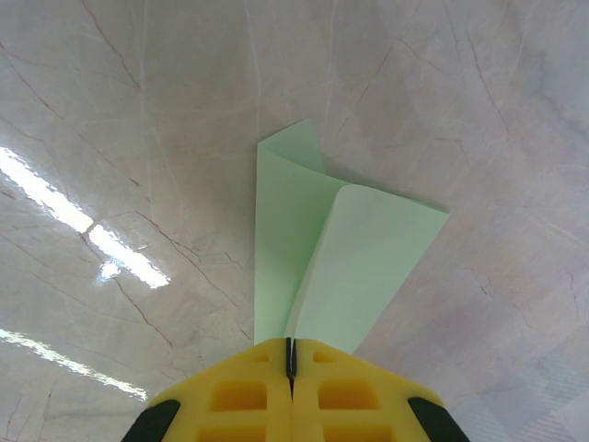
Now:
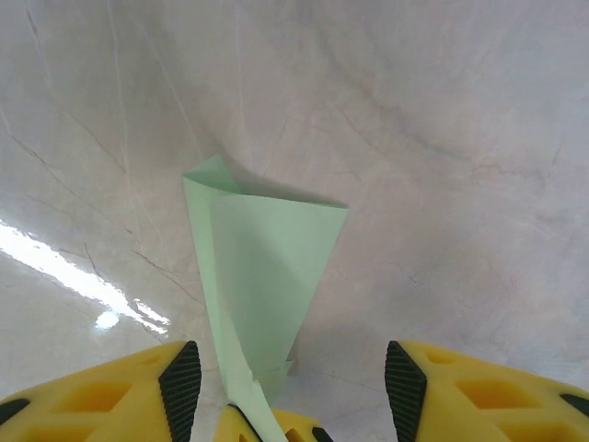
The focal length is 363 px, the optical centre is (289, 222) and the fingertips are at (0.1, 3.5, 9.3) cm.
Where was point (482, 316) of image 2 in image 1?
[541, 338]
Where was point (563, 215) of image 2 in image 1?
out of view
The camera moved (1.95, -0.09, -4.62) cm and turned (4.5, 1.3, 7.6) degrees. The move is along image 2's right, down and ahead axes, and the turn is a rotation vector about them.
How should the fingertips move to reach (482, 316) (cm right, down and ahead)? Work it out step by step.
Match in image 1: (541, 338)
Lens distortion: small
Corrected for the turn = (541, 338) rotated by (-4.5, -1.3, -7.6) degrees = (550, 333)
Disparity in x = 550 - 482 = 68 px
Pixels from centre = 550 - 289 = 261 px
Depth = (focal length · move right - pixels from centre · move ahead) / disparity = (363 · 1.95 - 261 · (-4.62)) / 68 = (707.85 - (-1205.82)) / 68 = 1913.67 / 68 = 28.1 cm
Right of the camera ≈ 15.1 cm
Down from the camera ≈ 7.4 cm
Offset = (right, down, depth) - fingertips = (15.1, 7.4, 28.1) - (0.1, 3.5, 9.3) = (15.0, 3.9, 18.8) cm
Would closing now pinch that exact spot? no
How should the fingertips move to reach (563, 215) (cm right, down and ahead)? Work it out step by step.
Match in image 1: out of view, so can't triangulate
Depth by eye ≈ 25.6 cm
Right of the camera ≈ 19.7 cm
Down from the camera ≈ -0.5 cm
Offset = (right, down, depth) - fingertips = (19.7, -0.5, 25.6) - (0.1, 3.5, 9.3) = (19.6, -4.0, 16.3) cm
Would closing now pinch that exact spot? no
